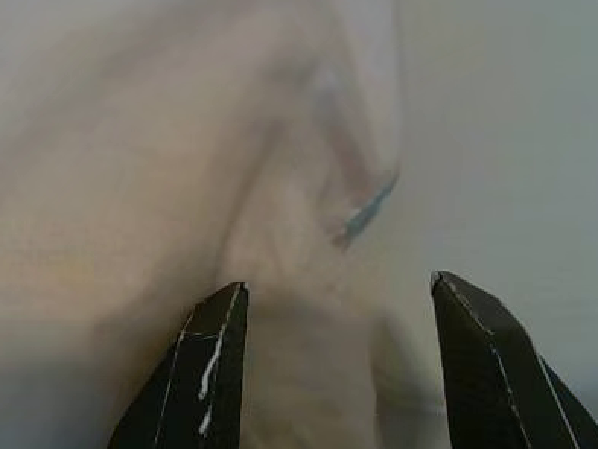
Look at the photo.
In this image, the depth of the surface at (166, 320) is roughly 10 centimeters.
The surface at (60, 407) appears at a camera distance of 9 centimeters.
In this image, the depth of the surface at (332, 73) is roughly 13 centimeters.
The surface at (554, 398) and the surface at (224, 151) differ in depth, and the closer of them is the surface at (554, 398).
